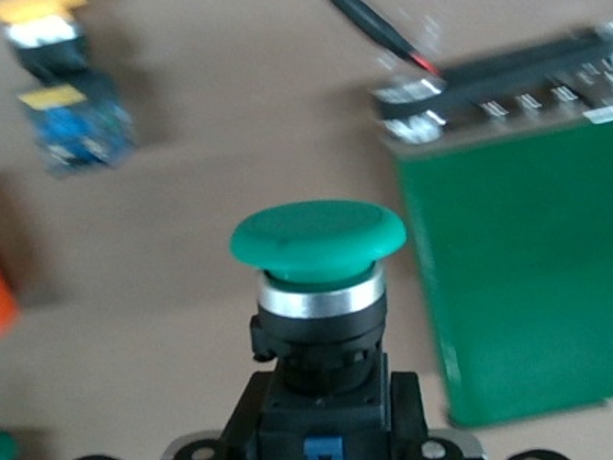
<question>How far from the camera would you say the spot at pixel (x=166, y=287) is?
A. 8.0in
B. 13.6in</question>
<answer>B.</answer>
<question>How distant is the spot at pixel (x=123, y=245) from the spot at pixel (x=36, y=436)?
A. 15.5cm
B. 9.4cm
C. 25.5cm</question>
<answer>A.</answer>
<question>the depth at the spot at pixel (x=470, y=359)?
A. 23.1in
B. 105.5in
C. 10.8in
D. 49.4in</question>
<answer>C.</answer>
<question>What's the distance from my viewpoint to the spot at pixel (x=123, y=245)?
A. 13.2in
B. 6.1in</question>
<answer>A.</answer>
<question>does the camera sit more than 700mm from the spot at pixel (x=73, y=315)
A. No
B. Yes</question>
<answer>A.</answer>
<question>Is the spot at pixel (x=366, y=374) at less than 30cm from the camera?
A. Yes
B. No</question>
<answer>A.</answer>
